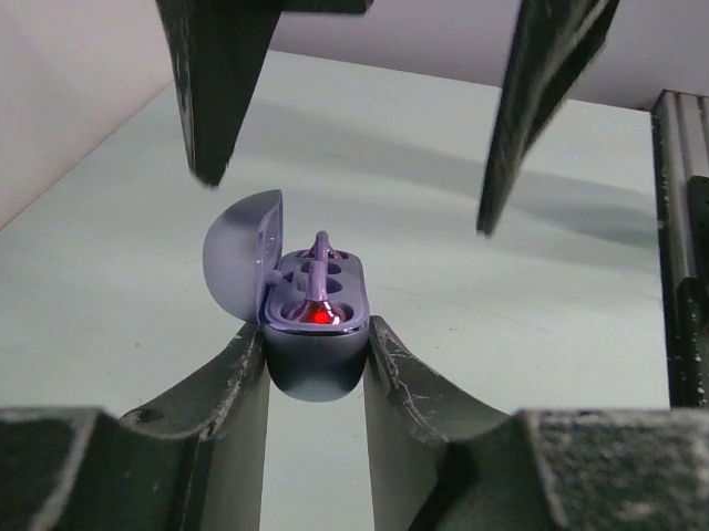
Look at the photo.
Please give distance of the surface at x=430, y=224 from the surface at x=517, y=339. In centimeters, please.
16.4 cm.
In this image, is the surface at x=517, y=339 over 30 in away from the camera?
No.
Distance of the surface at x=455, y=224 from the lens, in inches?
21.5 in.
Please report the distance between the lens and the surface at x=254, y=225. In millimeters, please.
117 mm.
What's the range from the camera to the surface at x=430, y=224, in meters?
0.545 m.
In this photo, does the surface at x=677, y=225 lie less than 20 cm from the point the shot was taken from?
No.
